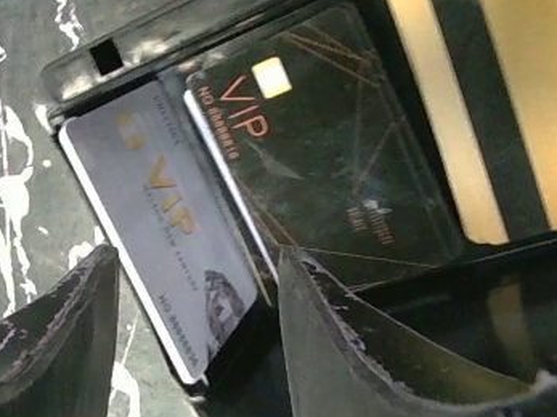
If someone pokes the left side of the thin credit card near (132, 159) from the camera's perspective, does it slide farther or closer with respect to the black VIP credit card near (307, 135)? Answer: Closer
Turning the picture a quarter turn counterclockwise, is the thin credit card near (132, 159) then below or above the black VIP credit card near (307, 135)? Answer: Below
